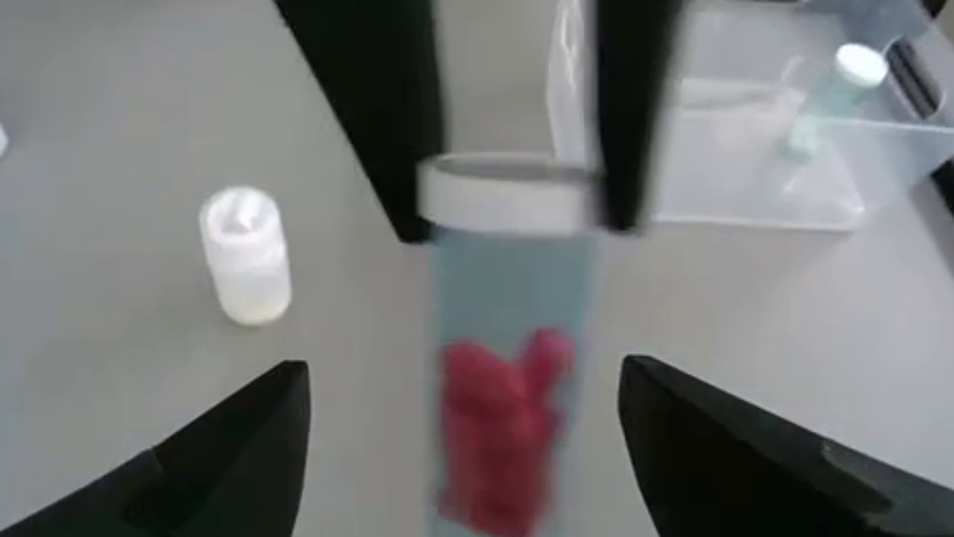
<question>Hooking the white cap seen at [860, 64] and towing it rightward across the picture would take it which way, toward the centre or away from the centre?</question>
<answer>away from the centre</answer>
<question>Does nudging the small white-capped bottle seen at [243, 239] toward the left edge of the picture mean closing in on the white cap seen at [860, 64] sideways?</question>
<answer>no</answer>
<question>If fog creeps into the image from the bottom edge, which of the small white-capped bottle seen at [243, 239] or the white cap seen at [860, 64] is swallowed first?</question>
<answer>the small white-capped bottle</answer>
